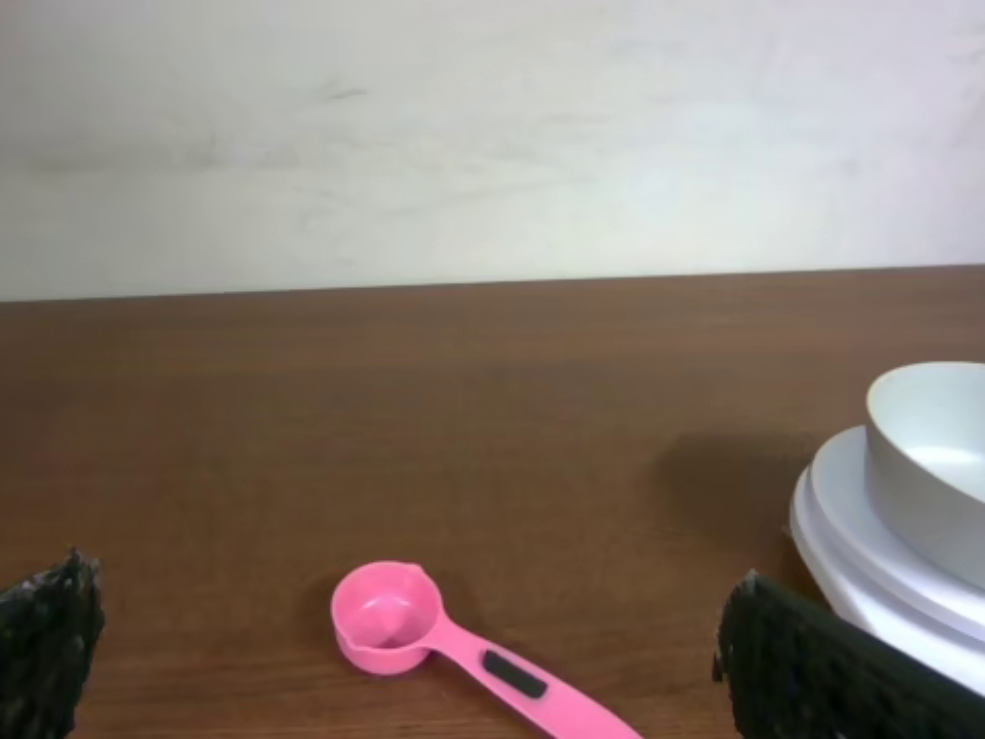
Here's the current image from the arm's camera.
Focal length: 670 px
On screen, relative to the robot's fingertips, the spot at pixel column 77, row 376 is higher.
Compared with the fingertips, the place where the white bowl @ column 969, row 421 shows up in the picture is higher.
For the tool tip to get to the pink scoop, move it 1.1 centimeters to the left, 15.7 centimeters down and 14.2 centimeters forward.
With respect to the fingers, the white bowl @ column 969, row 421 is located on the right.
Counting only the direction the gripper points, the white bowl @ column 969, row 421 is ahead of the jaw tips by 20.0 centimeters.
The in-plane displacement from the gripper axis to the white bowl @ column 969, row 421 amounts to 26.0 centimeters to the right and 8.7 centimeters down.
